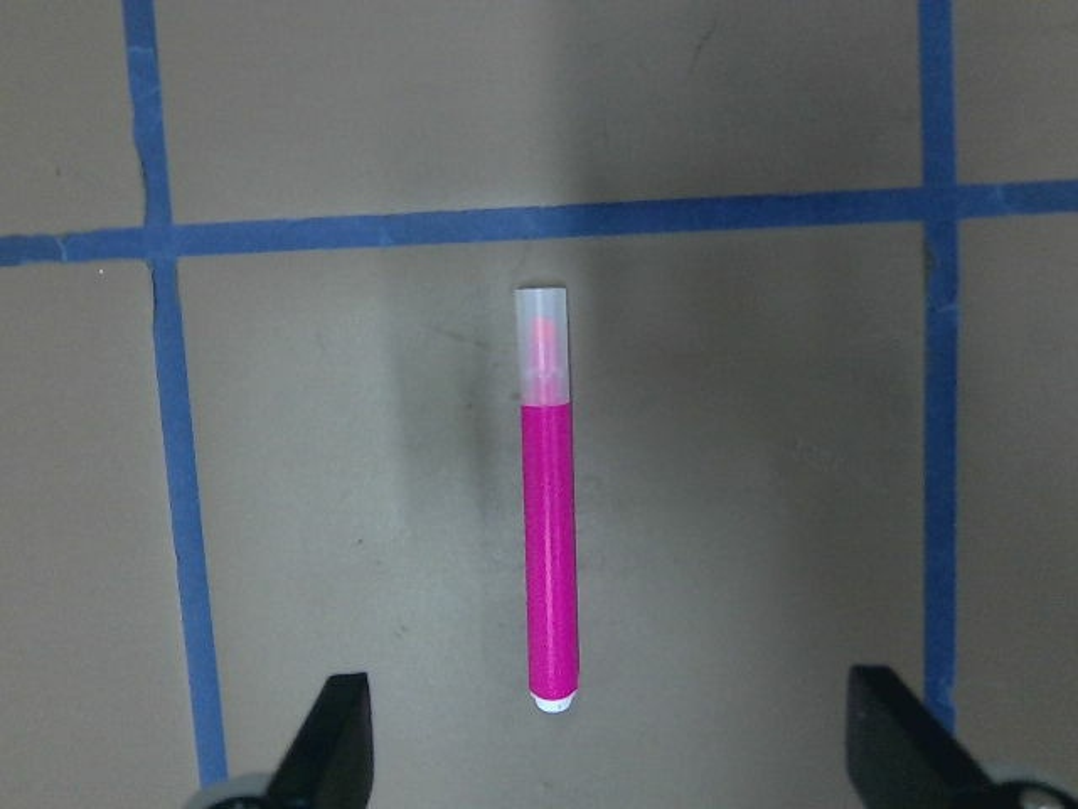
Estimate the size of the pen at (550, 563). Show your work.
Physical size: about 13.3 cm
Endpoints: (541, 288), (556, 712)
Size in the image = sqrt((556 - 541)^2 + (712 - 288)^2) = 424 px
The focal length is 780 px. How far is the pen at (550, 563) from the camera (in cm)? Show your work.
Distance = focal length * physical size / size in the image = 780 * 13.3 / 424 = 24.5 cm
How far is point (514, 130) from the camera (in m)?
0.23
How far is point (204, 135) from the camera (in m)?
0.23
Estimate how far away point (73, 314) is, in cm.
24.0
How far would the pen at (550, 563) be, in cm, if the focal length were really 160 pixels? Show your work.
Distance = focal length * physical size / size in the image = 160 * 13.3 / 424 = 5.0 cm
